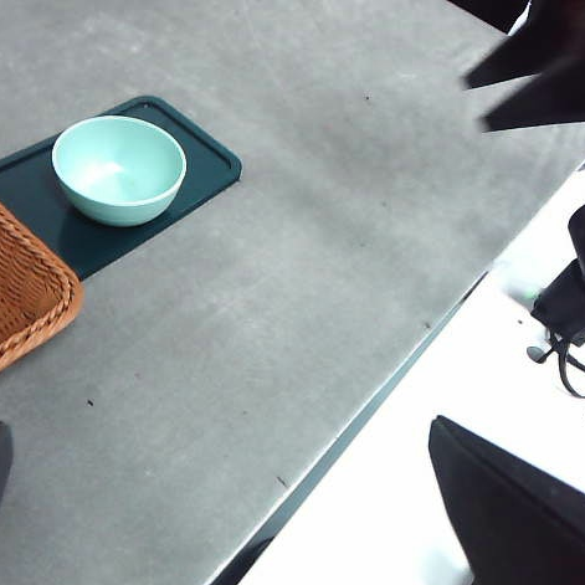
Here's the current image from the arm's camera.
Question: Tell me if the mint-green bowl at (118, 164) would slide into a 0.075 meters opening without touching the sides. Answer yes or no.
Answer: no

